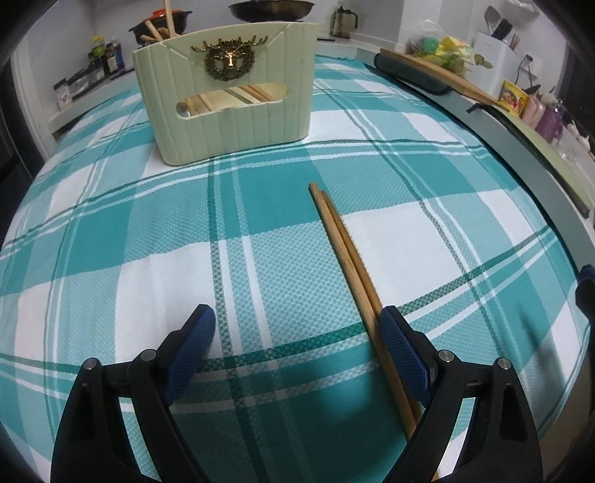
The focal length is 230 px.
### Is the spot at pixel (292, 165) nearer the camera than the spot at pixel (391, 89), or is it the reverse?
The spot at pixel (292, 165)

### In terms of distance from the camera, by what margin does the spot at pixel (250, 146) exceed the spot at pixel (282, 249)?
5.8 cm

### the depth at the spot at pixel (485, 266)?
14.2 cm

